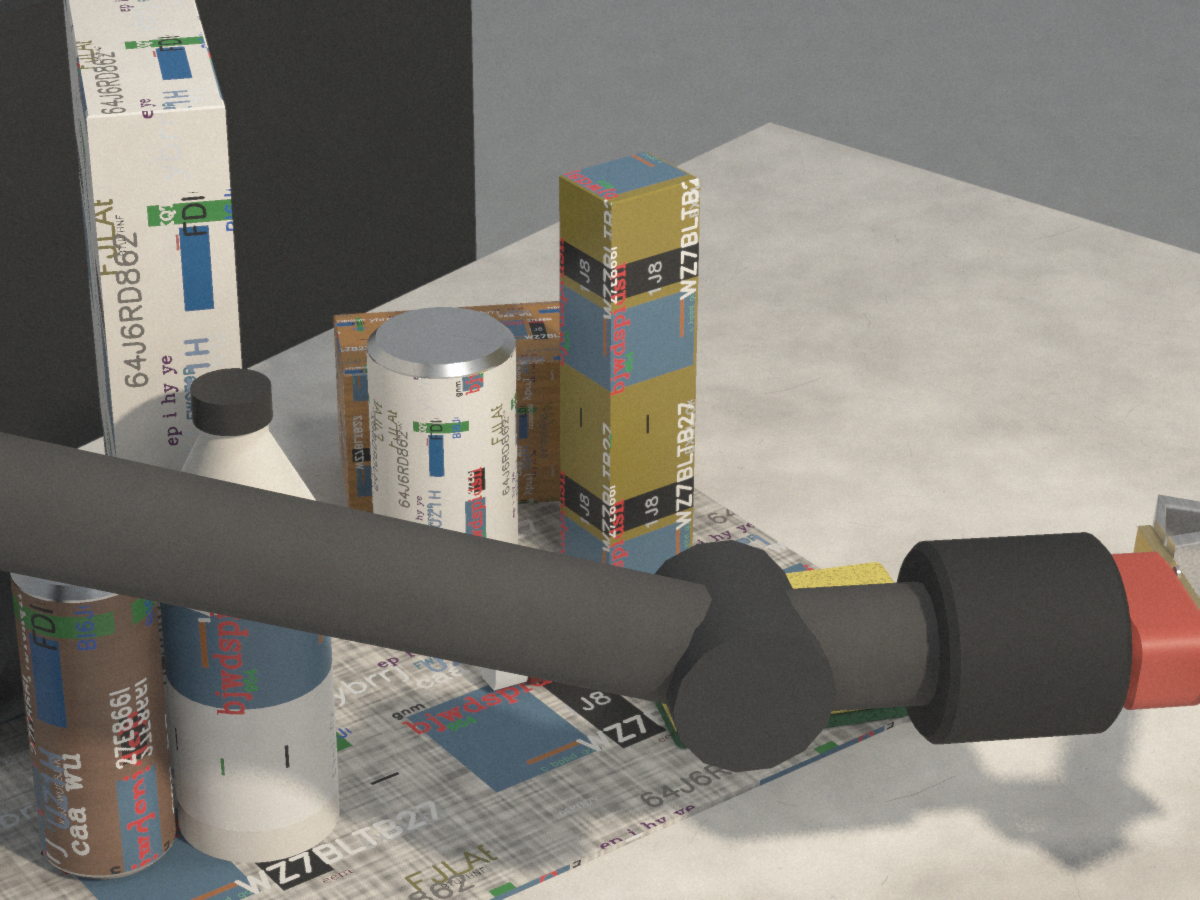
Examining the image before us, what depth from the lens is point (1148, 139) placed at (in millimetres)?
3407

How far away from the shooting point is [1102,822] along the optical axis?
1145 mm

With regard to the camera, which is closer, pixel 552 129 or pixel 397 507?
pixel 397 507

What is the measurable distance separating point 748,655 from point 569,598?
0.214 feet

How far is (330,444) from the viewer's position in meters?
1.43

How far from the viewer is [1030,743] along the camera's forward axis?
119.4 cm

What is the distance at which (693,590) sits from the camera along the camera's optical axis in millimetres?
1000

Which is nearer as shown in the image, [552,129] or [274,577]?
[274,577]

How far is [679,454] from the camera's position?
1285 millimetres

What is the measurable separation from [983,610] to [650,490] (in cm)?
30.8

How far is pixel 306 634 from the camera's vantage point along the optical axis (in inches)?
42.47

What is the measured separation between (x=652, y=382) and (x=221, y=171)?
10.76 inches

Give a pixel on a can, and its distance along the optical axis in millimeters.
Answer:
(95,726), 1066 millimeters

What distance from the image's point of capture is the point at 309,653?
1084mm

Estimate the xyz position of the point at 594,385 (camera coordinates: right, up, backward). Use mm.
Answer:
(-2, 29, -1253)

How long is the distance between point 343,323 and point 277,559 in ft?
1.44

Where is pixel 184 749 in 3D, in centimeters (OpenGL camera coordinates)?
(-16.2, -11.7, -110.2)

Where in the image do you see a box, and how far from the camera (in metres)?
(628,360), 1.243 metres

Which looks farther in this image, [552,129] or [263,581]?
[552,129]
